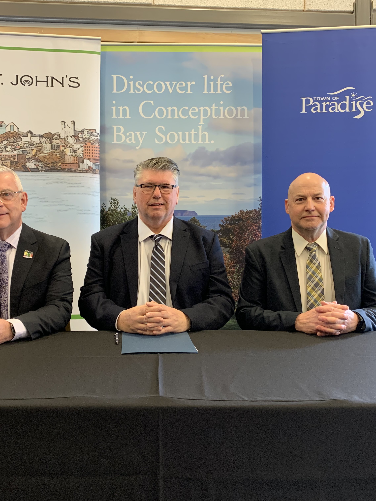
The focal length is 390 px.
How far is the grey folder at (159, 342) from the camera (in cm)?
137.3
